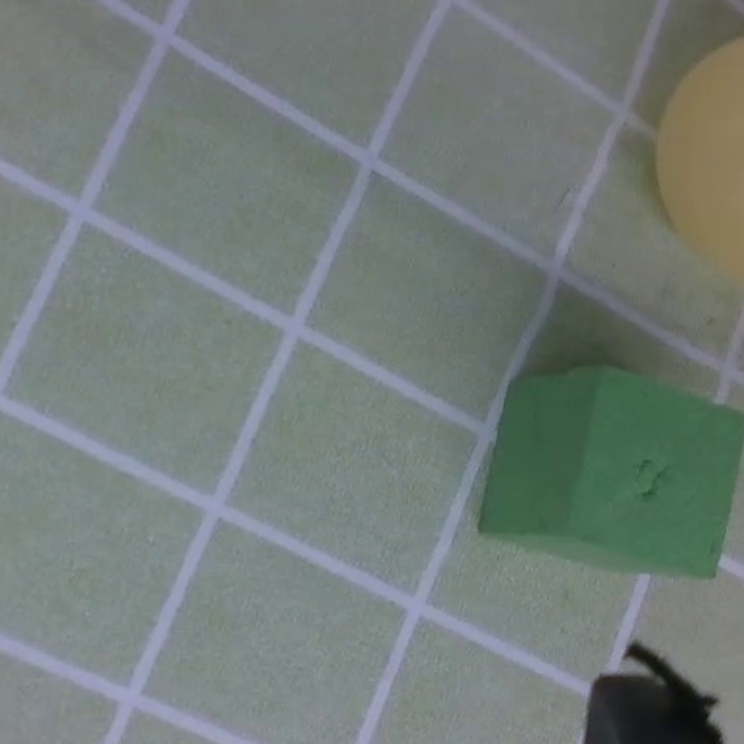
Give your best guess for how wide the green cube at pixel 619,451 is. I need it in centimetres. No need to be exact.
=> Just about 5 centimetres.
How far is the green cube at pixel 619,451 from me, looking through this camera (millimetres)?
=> About 268 millimetres.
